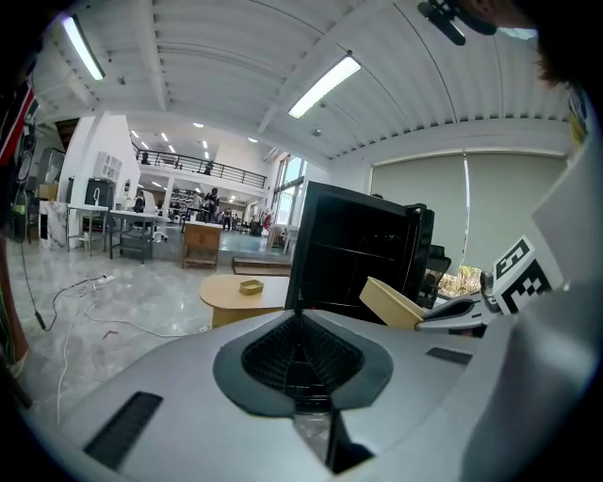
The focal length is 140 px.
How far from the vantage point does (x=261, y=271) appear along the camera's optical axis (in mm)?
2452

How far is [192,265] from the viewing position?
2070 mm

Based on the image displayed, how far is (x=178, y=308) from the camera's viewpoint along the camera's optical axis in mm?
1029

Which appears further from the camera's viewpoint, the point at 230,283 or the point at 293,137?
the point at 293,137

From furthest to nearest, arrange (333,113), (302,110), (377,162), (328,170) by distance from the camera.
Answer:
(328,170) > (377,162) > (333,113) > (302,110)

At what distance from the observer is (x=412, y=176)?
1.91 meters

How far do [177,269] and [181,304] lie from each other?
3.315 feet

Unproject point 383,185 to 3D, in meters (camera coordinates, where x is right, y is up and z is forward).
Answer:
(1.567, 1.037, 2.355)

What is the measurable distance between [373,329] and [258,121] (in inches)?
130.40

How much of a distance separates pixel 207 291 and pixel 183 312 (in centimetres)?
68.1

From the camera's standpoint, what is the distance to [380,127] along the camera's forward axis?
1.84 metres

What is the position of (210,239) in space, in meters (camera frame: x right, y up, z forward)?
(-1.423, 0.022, 2.039)

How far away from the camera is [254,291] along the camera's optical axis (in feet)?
2.88

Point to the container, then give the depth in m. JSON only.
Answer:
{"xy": [393, 300], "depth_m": 0.210}

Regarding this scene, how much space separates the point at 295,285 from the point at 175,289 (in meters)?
1.75

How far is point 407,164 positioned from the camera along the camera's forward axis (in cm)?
196.5

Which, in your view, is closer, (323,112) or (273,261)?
(323,112)

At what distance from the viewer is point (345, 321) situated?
83mm
